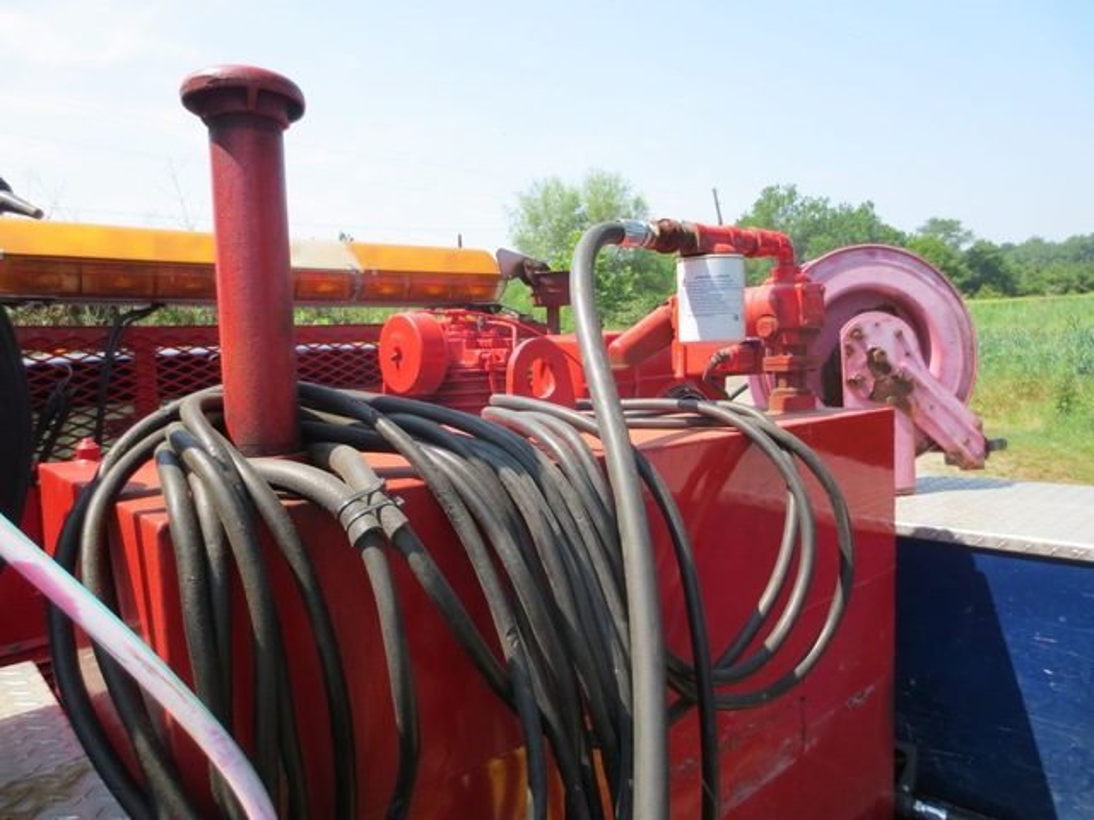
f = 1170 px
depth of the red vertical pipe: 1.43 m.
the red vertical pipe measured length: 0.48 m.
